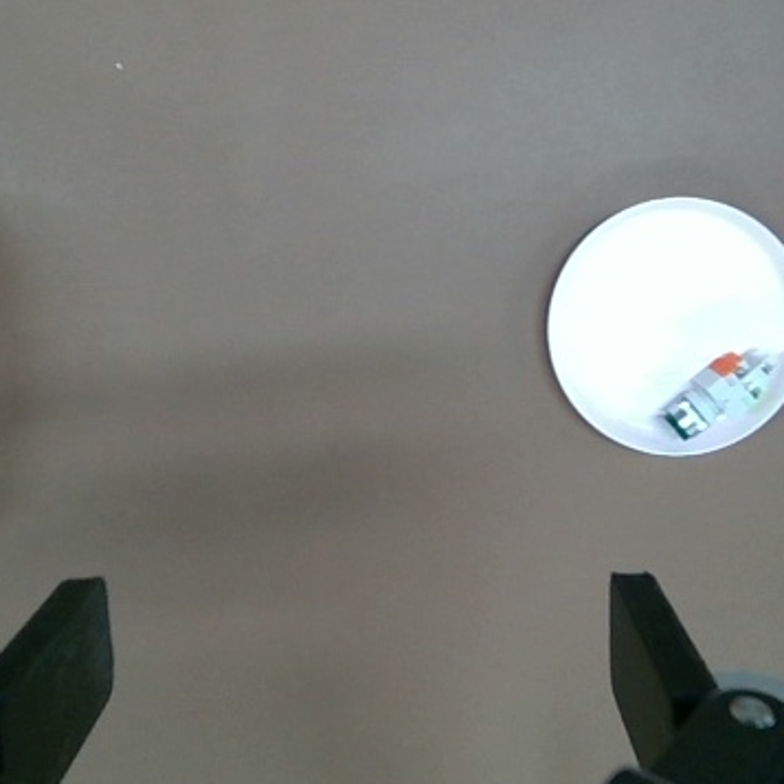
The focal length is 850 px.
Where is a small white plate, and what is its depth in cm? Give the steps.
Location: (681, 280)
Endpoints: (678, 198), (678, 455)
Size in the image = 455 − 198 = 257 px
Actual size ≈ 18.4 cm
Distance from the camera = focal length × actual size / size in the image = 850 × 18.4 / 257 = 60.9 cm
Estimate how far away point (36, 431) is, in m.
0.641
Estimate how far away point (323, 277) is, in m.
0.625
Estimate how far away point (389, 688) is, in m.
0.647
